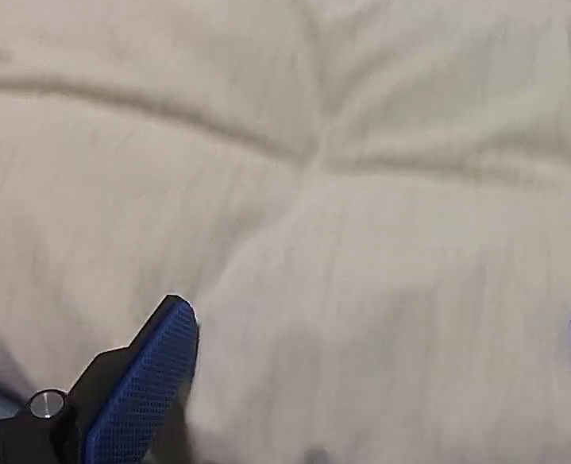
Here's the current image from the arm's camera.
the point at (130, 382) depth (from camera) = 4 inches
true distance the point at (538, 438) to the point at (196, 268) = 4 inches
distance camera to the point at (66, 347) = 5 inches
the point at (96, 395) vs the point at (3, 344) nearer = the point at (96, 395)
